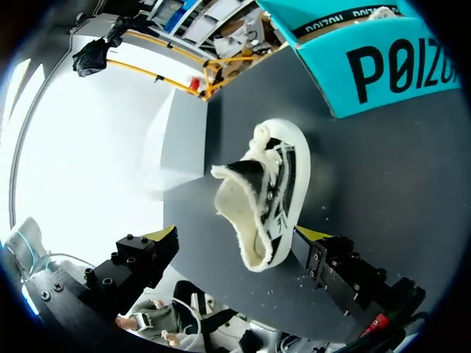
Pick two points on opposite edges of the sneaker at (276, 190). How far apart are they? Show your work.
Physical size: about 15.4 cm
Edges: (224, 217), (310, 173)
Size in the image = sqrt((310 - 224)^2 + (217 - 173)^2) = 97 px
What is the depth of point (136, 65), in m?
1.413
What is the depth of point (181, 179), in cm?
49.5
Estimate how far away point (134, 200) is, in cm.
130.1
